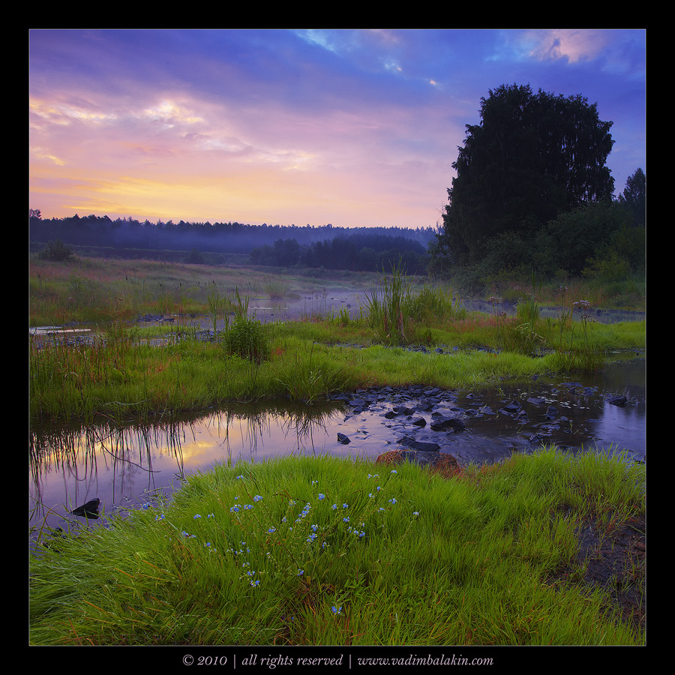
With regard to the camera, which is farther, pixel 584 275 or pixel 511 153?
pixel 511 153

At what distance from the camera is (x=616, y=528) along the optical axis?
236 cm

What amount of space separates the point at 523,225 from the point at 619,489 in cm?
2258

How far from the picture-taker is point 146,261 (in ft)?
102

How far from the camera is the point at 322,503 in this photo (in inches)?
83.4

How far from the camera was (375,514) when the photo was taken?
2.11 m

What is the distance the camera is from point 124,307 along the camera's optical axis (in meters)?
8.96

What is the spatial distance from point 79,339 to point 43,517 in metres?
4.21

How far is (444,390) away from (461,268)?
21698 millimetres

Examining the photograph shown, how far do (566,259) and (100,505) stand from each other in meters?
20.6

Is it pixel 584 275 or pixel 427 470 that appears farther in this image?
pixel 584 275

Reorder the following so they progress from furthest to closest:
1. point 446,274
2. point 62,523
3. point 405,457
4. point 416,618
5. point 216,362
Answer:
point 446,274, point 216,362, point 405,457, point 62,523, point 416,618

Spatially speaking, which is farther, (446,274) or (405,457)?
(446,274)

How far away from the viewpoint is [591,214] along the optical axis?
17578 mm

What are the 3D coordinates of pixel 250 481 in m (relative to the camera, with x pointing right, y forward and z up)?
(-0.54, 2.47, -0.91)

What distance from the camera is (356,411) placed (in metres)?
5.16

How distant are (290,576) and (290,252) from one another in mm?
34541

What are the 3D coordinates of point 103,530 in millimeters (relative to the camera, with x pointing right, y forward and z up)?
(-1330, 2229, -1096)

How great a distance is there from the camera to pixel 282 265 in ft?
114

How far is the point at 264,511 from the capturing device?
1.95 m

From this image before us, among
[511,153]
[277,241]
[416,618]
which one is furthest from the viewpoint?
[277,241]

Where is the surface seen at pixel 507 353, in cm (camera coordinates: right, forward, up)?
(337, 779, -32)

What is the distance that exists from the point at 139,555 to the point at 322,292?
2598 cm
